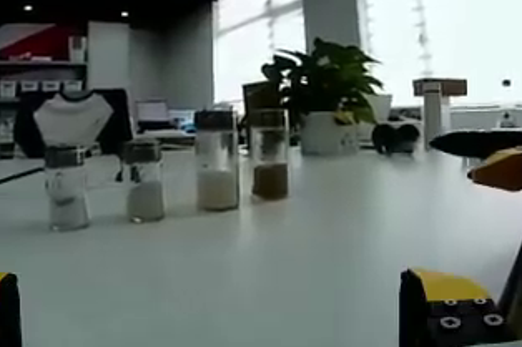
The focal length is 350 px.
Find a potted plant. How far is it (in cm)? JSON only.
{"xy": [325, 85], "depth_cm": 102.0}
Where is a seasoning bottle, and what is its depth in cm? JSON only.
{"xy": [213, 125], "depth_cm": 41.7}
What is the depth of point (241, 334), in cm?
15.7
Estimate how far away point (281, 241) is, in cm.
30.1
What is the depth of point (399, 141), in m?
0.875
